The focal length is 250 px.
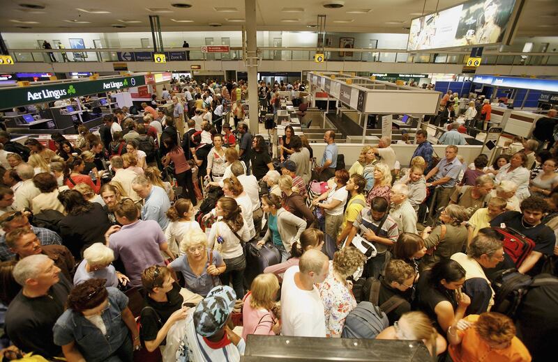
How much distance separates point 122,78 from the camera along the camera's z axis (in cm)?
905

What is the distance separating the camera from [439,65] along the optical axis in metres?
15.9

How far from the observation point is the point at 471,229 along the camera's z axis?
2900 millimetres

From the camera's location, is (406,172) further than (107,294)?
Yes

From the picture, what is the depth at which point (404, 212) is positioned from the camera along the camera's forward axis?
2.94 m

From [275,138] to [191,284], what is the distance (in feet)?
21.4

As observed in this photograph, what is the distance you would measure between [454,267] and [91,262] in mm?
2722

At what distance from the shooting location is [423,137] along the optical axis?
17.2 feet

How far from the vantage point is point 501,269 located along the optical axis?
2.38 meters

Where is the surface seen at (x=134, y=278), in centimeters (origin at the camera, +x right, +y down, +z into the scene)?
(-145, 99, 256)

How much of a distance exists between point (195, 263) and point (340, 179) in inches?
82.6

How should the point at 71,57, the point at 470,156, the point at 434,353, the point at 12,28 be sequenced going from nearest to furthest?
1. the point at 434,353
2. the point at 470,156
3. the point at 12,28
4. the point at 71,57

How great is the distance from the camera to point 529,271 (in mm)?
2631

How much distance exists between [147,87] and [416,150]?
43.3ft

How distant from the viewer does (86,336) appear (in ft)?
5.35

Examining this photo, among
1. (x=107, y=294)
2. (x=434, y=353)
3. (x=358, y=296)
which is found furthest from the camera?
(x=358, y=296)

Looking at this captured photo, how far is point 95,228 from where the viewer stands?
2729 millimetres

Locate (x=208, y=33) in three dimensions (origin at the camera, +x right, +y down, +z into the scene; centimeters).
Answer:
(-561, -1187, 2036)

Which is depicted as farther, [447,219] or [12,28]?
[12,28]

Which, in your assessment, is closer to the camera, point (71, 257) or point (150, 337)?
point (150, 337)

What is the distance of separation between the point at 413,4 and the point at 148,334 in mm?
11637

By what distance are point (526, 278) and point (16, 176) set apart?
5912 mm

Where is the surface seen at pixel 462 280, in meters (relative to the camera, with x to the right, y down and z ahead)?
(1.29, 0.70, 1.78)
